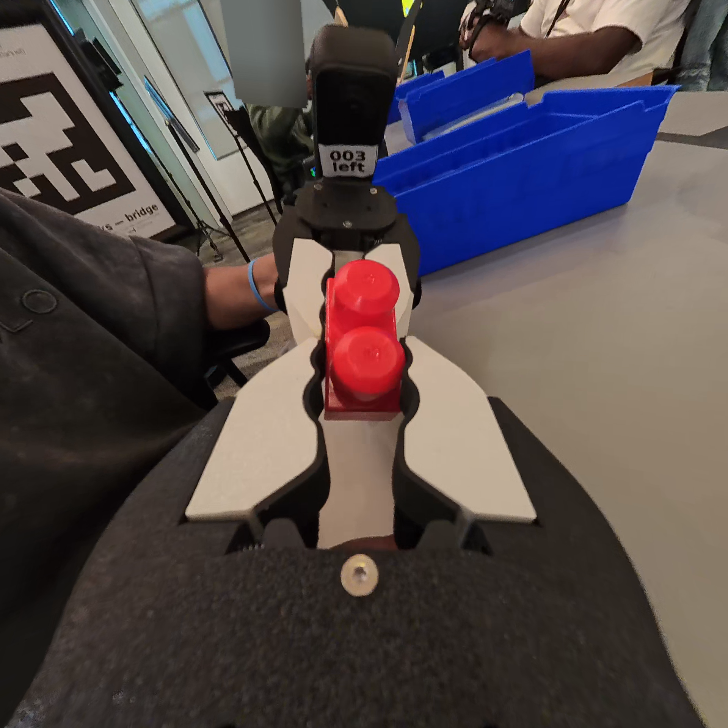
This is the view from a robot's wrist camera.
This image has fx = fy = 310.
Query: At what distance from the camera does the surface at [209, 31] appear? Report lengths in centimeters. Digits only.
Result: 351.1
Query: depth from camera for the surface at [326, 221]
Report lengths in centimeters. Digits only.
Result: 20.8
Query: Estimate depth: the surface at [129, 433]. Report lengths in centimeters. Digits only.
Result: 30.7
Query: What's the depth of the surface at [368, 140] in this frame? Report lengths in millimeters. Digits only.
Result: 193
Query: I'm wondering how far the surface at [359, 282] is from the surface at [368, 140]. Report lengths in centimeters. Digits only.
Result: 12.6
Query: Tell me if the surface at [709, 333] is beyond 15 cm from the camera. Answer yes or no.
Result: yes
